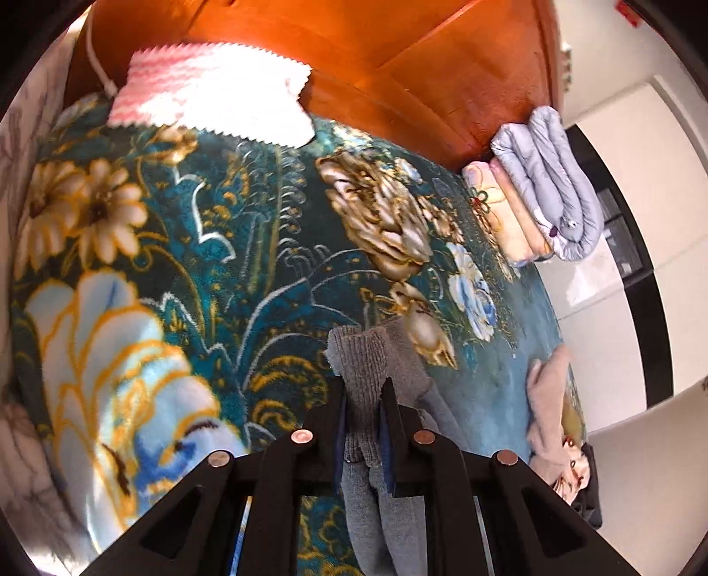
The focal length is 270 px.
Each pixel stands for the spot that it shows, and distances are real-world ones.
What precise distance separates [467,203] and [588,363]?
1.58 meters

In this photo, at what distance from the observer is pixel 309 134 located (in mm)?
266

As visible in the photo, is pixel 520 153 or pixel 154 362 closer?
pixel 154 362

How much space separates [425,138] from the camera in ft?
1.77

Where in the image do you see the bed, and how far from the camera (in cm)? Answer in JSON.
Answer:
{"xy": [248, 248], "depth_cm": 17.5}

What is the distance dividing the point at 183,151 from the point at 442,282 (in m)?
0.36

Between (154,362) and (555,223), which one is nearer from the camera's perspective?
(154,362)

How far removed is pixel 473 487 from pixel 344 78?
1.516ft

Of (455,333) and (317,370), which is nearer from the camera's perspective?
(317,370)

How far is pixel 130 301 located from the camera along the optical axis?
0.11 m

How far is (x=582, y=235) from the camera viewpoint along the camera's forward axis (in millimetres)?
550

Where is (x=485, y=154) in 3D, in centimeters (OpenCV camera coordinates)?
(42.9, -53.1, 73.0)

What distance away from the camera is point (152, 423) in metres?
0.10

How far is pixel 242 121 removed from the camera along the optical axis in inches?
7.81

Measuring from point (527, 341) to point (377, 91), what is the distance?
2.226ft

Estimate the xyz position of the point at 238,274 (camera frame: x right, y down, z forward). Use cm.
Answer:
(-7.7, -2.4, 16.3)

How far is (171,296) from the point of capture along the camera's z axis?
12.6 cm

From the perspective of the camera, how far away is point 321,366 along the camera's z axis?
0.615ft
